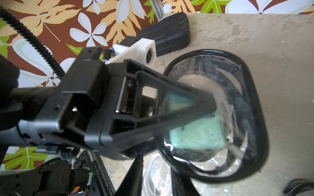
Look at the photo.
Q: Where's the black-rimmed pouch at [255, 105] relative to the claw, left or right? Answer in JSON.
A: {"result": "right"}
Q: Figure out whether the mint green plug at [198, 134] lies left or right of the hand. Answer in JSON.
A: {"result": "right"}
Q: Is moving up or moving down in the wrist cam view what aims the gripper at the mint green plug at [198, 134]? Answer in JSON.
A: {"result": "up"}
